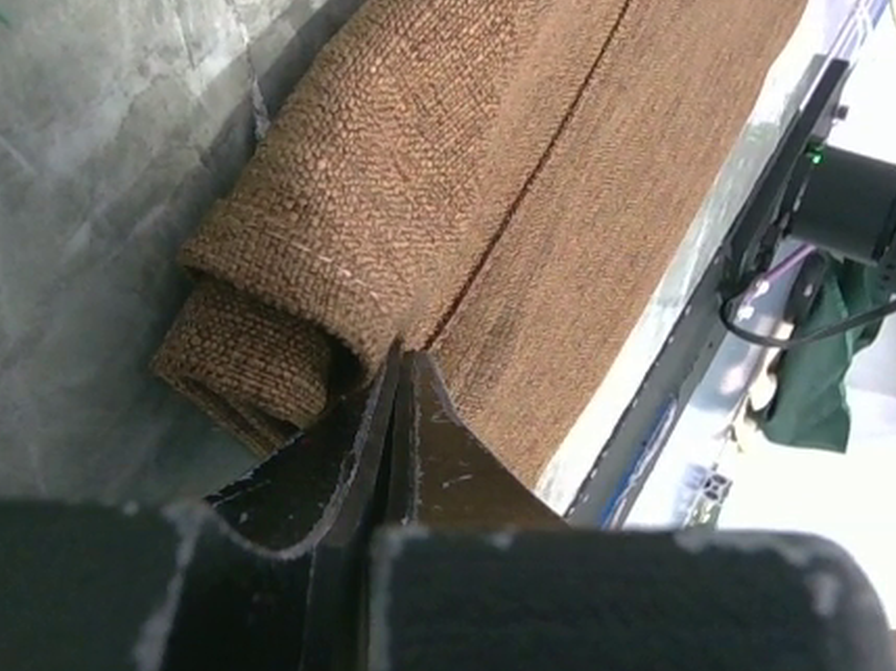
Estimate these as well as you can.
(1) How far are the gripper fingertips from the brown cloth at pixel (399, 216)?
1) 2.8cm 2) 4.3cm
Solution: 2
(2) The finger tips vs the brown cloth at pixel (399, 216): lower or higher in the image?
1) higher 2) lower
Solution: 2
